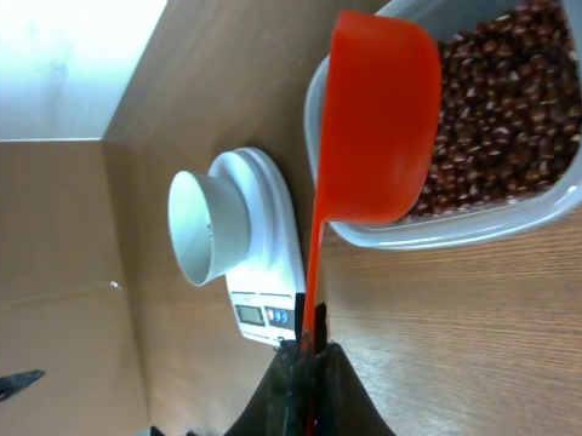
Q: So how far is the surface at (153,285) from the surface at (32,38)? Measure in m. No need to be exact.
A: 0.51 m
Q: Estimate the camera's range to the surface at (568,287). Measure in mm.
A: 201 mm
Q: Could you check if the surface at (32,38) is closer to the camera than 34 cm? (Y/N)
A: N
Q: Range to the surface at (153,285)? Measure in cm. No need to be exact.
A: 90 cm
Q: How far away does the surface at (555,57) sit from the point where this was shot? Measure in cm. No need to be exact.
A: 16 cm
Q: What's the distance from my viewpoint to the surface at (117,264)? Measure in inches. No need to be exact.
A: 45 in
